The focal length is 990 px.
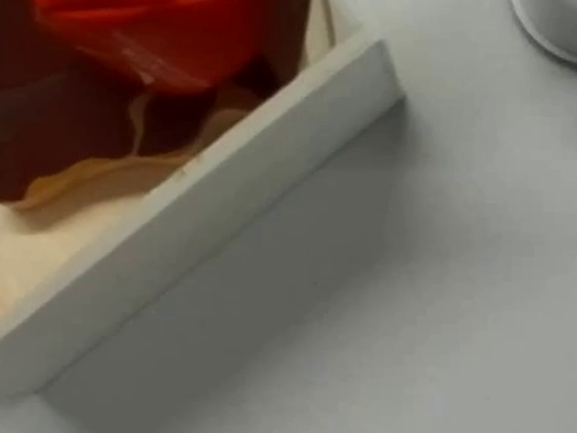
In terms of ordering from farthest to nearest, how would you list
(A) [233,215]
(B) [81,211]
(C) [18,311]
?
1. (B) [81,211]
2. (A) [233,215]
3. (C) [18,311]

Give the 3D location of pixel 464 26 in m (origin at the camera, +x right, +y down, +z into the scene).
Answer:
(0.048, -0.052, 0.273)

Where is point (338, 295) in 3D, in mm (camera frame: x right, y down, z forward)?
(14, 22, 272)

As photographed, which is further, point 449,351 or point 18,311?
point 449,351

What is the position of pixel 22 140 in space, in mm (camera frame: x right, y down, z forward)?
(-67, -19, 277)

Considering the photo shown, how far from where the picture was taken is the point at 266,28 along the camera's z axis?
0.809 feet

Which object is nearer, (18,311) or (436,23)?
(18,311)

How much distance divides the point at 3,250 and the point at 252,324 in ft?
0.23

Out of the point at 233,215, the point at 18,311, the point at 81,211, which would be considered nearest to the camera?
the point at 18,311

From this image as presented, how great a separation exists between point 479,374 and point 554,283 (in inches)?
1.28

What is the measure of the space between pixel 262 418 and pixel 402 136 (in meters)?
0.09

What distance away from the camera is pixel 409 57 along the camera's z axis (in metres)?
0.28

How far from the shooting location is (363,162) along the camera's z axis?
27.5cm

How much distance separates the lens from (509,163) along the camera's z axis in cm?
26.7

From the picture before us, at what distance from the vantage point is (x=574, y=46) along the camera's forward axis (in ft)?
0.84

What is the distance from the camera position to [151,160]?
273mm

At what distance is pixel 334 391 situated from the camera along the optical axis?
0.27 m

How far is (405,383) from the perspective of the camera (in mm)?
267

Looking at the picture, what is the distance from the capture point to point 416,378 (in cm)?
26.6

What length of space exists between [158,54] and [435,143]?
0.08 metres

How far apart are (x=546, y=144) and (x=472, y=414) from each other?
7.7 centimetres

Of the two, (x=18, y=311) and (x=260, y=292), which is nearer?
(x=18, y=311)

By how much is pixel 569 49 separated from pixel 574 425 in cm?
10.2
